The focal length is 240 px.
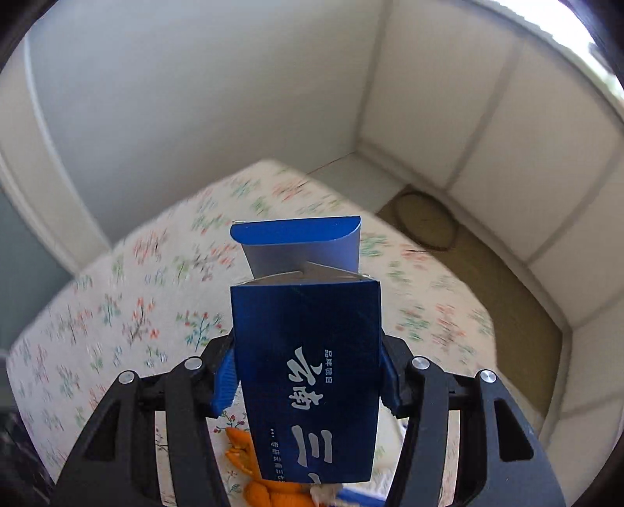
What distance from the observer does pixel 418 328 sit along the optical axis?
9.90 inches

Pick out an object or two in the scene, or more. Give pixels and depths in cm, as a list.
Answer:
- floral-clothed table (117, 312): 22.3 cm

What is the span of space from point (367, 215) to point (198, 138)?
0.374 metres

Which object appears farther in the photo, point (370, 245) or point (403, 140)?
point (403, 140)

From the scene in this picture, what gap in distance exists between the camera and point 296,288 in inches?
3.50

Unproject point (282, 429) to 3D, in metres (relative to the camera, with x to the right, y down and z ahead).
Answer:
(-0.011, 0.075, 0.085)

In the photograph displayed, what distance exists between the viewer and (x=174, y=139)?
14.80 inches

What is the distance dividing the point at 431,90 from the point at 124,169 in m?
0.813

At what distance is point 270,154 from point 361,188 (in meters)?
0.343

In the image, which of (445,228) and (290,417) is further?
(445,228)

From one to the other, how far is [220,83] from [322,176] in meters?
0.508

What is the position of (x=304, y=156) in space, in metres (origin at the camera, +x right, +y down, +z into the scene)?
(-0.009, -0.328, 0.728)

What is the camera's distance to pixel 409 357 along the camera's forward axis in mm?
82

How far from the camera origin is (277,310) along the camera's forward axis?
9.0 cm

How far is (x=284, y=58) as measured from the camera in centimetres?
40.4

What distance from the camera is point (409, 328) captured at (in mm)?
250

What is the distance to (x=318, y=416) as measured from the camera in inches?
3.33

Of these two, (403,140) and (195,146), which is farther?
(403,140)
